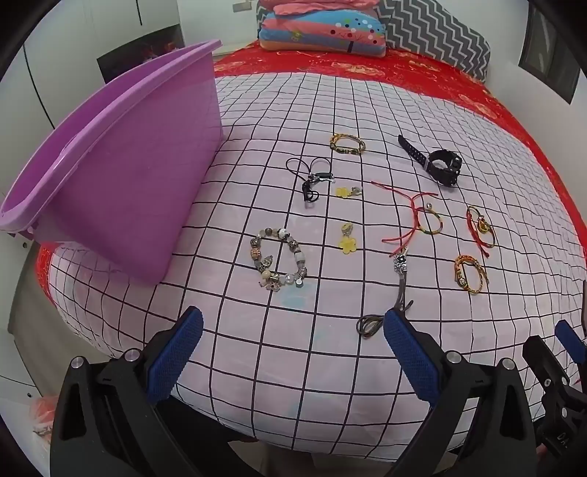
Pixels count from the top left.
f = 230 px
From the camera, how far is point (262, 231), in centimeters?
26 centimeters.
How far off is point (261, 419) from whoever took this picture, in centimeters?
18 centimeters.
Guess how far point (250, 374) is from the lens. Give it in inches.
7 inches.
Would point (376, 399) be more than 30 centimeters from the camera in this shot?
No.
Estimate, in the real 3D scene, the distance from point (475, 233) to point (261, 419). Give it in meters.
0.37 meters.
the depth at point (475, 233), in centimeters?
25 centimeters.
